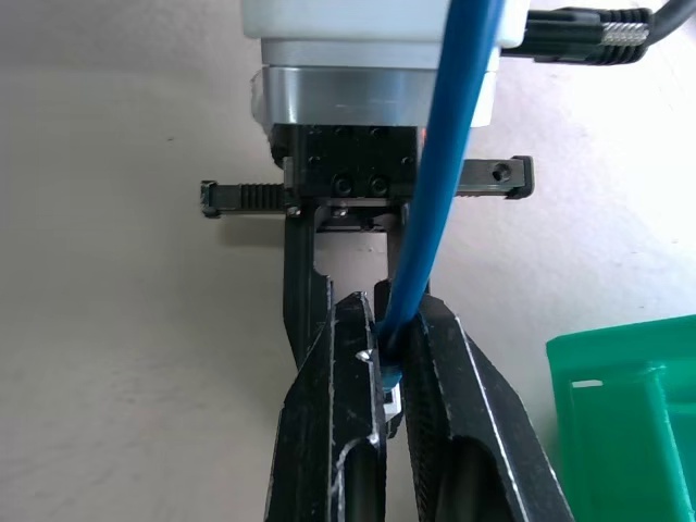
Input: So which is further, pixel (573, 162) or pixel (420, 204)? Format: JSON
Output: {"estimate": "pixel (573, 162)"}
Input: Can you tell me whether pixel (687, 195) or pixel (288, 294) is closer to the camera? Format: JSON
Output: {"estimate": "pixel (288, 294)"}
Input: How far into the scene is pixel (538, 206), counting from the camera (cm)? Roughly is fine. Format: JSON
Output: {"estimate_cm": 19}
Input: Looking at this photo, what's the depth of pixel (572, 377) (cm)? Roughly is fine. Format: JSON
Output: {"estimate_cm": 13}
Input: What distance is there between pixel (538, 206) and pixel (573, 162) (cm)? Roughly is fine. Format: JSON
Output: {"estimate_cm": 3}
